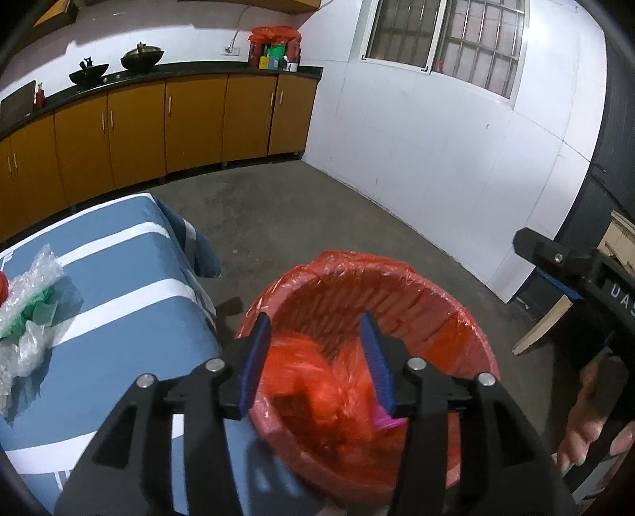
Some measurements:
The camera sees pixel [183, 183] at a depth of 1403 millimetres.
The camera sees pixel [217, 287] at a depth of 865 millimetres.
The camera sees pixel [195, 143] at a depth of 1342 millimetres.
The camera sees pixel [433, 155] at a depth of 1178 millimetres.
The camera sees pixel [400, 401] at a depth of 62 millimetres.
